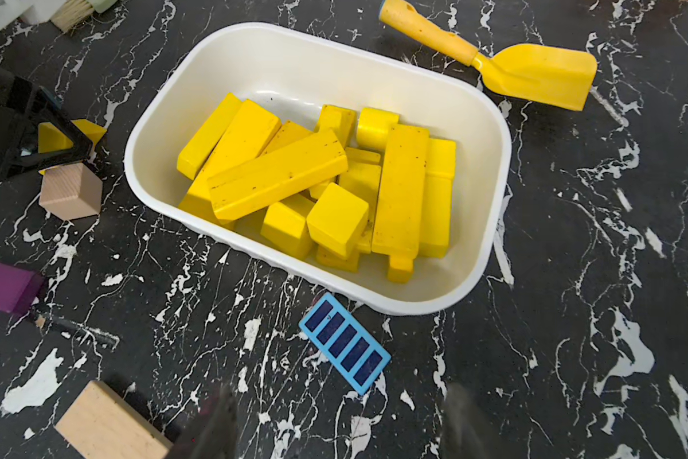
[request] fingertips to the yellow toy shovel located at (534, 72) under 0.2 m?
1: Yes 2: No
[reply] 2
[request] fingertips to the white tub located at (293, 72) under 0.2 m?
1: Yes 2: No
[reply] 2
[request] fingertips to the tan cube located at (71, 185) under 0.6 m?
1: Yes 2: No
[reply] 1
